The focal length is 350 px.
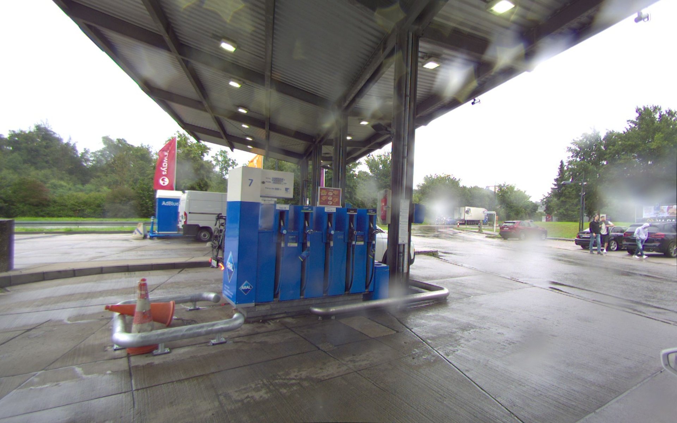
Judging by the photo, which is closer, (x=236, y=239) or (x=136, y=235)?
(x=236, y=239)

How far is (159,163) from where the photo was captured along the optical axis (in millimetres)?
25371

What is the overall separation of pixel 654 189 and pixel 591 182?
7.77 metres

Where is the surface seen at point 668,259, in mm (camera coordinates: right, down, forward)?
(13540, 1789, 14351)

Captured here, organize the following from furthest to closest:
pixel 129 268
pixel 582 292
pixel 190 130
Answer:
pixel 190 130
pixel 129 268
pixel 582 292

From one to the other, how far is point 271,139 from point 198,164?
24.9 meters

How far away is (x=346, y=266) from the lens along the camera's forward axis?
5.53 metres

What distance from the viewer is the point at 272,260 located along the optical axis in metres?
5.03

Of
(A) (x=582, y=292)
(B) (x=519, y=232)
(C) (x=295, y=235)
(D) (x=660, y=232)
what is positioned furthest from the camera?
(B) (x=519, y=232)

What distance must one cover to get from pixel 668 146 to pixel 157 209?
172 ft

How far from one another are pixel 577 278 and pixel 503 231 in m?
23.2

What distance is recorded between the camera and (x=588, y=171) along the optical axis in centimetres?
4775

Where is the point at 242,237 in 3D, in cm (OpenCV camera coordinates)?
(-131, 30, 461)

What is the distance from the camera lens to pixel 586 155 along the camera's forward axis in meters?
49.6

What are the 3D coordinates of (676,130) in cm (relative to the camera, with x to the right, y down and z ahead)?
(4008, -958, 4153)

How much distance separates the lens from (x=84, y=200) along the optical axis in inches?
1467

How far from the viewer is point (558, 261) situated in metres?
11.7

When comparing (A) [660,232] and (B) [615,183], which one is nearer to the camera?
(A) [660,232]

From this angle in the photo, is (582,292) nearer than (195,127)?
Yes

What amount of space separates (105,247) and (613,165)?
5554 cm

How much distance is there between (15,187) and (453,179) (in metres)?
72.0

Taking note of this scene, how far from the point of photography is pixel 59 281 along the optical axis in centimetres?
687

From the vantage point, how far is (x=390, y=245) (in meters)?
6.44
